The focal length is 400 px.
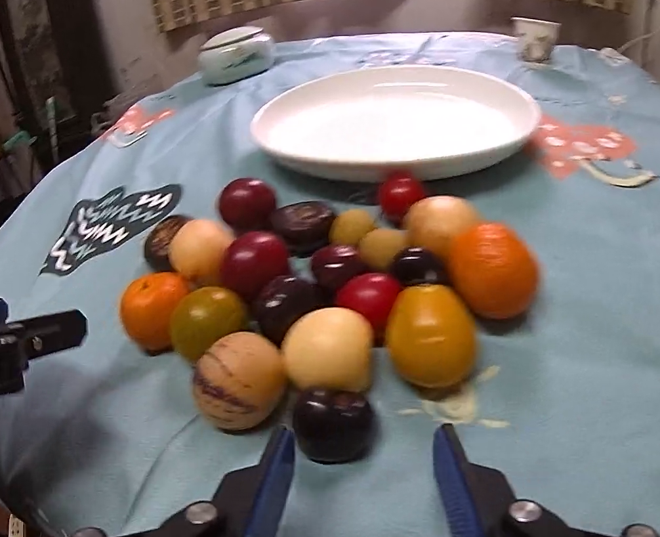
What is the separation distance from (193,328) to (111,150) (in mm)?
431

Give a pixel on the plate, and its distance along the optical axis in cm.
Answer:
(397, 122), 36.9 cm

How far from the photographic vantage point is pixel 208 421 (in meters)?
0.164

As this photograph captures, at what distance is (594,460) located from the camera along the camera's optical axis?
4.67 inches

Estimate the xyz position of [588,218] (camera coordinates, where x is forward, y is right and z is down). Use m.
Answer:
(0.234, 0.174, -0.041)

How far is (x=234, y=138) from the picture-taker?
0.418m

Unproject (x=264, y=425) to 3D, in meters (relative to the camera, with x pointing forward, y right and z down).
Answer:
(0.159, -0.029, 0.065)

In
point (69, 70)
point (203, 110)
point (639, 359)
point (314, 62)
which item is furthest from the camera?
point (69, 70)

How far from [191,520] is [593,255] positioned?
0.242 m

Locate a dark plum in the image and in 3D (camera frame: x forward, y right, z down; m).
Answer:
(332,424), at (0.135, 0.001, 0.055)

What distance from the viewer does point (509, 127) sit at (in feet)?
1.073

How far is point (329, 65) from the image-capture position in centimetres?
61.3

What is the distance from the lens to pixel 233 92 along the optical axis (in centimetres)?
57.9

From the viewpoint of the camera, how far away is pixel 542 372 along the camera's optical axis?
6.16 inches

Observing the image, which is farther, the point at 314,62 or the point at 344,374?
the point at 314,62

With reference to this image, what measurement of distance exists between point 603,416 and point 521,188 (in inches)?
7.35

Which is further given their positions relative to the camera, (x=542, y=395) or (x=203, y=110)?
(x=203, y=110)

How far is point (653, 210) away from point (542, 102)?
22.4 cm

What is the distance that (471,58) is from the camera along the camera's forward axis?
56.3 centimetres
